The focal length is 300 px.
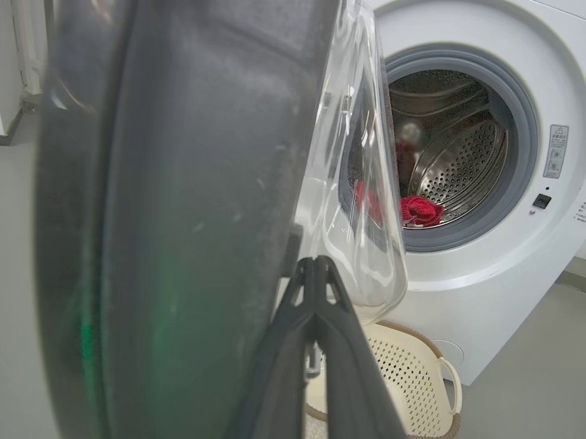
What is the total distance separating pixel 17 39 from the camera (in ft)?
4.583

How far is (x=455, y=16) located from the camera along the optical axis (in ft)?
1.167

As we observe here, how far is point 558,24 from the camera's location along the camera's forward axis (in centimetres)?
32.5

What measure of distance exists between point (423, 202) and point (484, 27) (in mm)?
297

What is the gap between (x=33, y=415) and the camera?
447 millimetres

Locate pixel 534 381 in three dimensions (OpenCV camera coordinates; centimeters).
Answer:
(57.9, 39.3, 65.8)

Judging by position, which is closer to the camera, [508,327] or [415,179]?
[508,327]

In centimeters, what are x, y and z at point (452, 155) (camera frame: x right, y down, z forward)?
(39.5, -16.0, 70.8)

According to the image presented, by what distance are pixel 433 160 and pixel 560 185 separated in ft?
1.124

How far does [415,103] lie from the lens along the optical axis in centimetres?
67.2

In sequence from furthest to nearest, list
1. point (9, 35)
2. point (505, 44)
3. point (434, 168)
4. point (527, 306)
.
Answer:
1. point (9, 35)
2. point (434, 168)
3. point (527, 306)
4. point (505, 44)

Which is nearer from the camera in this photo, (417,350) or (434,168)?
(417,350)

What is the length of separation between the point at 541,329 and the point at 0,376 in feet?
4.126

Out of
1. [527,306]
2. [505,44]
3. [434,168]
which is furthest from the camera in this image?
[434,168]

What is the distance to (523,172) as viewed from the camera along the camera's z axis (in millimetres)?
412

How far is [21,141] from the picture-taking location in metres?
1.245

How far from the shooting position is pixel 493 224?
1.500ft

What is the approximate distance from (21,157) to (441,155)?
1.422 metres

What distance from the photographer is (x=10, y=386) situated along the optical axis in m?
0.478

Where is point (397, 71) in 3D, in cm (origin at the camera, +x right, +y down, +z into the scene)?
(14.6, -20.8, 40.1)

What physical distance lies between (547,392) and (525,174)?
580mm

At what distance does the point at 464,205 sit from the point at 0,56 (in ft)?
5.524

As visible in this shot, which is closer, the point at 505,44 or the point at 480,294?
the point at 505,44
